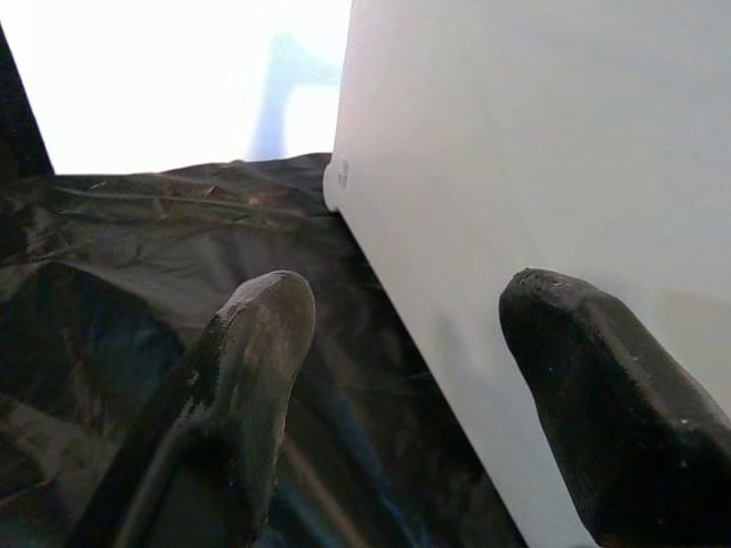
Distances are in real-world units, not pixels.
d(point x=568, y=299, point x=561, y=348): 8 millimeters
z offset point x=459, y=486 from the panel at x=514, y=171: 74 millimeters
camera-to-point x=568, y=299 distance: 78 millimeters
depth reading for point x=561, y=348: 78 millimeters
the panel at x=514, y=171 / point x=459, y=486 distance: 202 millimeters
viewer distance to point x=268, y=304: 82 millimeters
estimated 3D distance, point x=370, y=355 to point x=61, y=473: 222 millimeters
